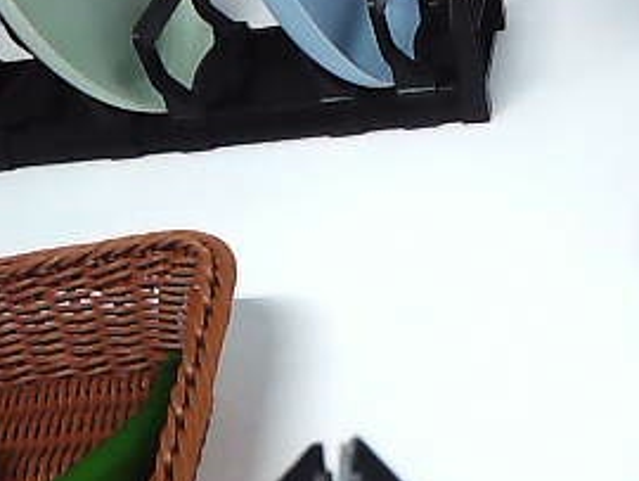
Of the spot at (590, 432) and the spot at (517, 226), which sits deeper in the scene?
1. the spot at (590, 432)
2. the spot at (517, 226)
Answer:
2
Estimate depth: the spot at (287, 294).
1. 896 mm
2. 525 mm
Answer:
2
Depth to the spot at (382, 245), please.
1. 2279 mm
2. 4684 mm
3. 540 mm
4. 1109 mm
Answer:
3
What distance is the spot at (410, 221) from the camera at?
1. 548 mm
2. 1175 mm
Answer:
1
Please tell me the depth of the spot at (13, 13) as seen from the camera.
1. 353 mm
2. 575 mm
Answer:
2
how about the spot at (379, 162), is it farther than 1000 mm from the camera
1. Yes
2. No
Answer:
2
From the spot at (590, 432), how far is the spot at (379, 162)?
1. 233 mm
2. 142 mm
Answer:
1
